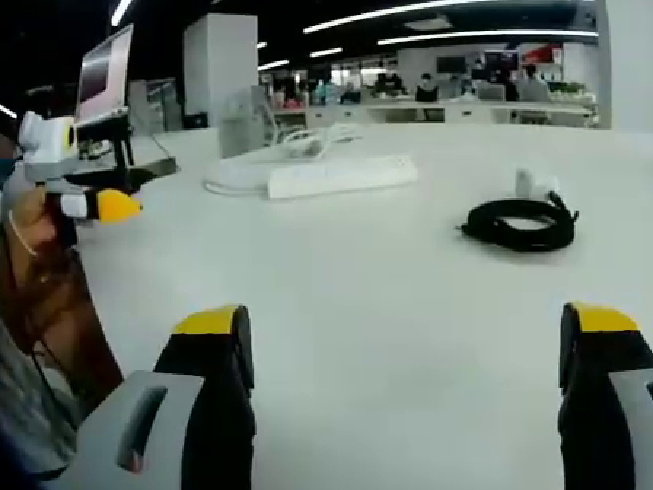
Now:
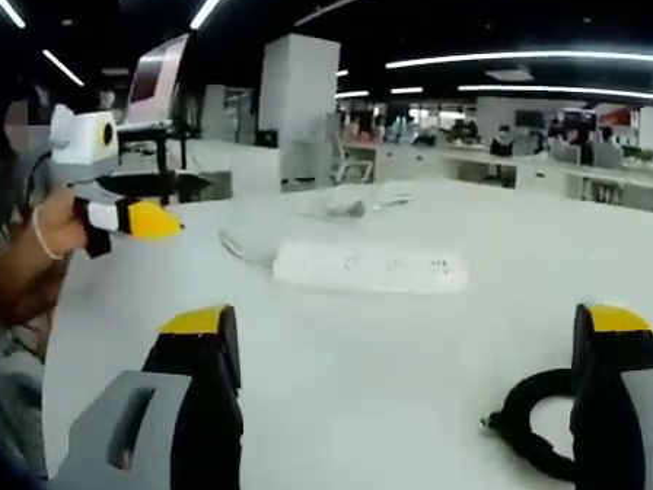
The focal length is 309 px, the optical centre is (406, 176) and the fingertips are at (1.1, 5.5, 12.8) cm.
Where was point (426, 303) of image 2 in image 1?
[394, 190]
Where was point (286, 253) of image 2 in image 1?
[275, 175]
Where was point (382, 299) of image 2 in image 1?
[359, 192]
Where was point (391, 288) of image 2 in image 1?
[363, 184]
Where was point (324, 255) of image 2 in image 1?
[306, 172]
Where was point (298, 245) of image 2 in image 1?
[282, 169]
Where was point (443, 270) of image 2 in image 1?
[402, 166]
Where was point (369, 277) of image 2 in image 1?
[346, 178]
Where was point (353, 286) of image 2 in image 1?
[332, 188]
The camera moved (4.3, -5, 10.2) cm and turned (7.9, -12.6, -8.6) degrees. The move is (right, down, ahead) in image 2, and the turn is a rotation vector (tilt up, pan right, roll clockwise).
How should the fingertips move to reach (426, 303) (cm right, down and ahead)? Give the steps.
Same point in image 1: (394, 190)
Lens distortion: too large to triangulate
Estimated depth ≈ 28.6 cm
Right of the camera ≈ 2.0 cm
Down from the camera ≈ 12.5 cm
From the fingertips = (right, down, depth) - fingertips = (2.0, 12.5, 28.6) - (1.1, 5.5, 12.8) = (0.9, 7.0, 15.8) cm
If I closed now, would that point be between the fingertips? no
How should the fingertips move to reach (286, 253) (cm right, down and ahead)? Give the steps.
Same point in image 1: (275, 175)
Lens distortion: small
Without the rotation = (275, 175) rotated by (-7.9, 12.6, 8.6) degrees = (347, 203)
Parallax in x = 347 - 286 = 61 px
Pixels from centre = 347 - 406 = -59 px
Depth = (focal length · move right - pixels from centre · move ahead) / parallax = (309 · 4.3 - (-59) · 10.2) / 61 = (1328.7 - (-601.8)) / 61 = 1930.5 / 61 = 31.6 cm
Right of the camera ≈ -13.2 cm
Down from the camera ≈ 8.4 cm
From the fingertips = (right, down, depth) - fingertips = (-13.2, 8.4, 31.6) - (1.1, 5.5, 12.8) = (-14.3, 2.9, 18.8) cm
If I closed now, would that point be between the fingertips? no
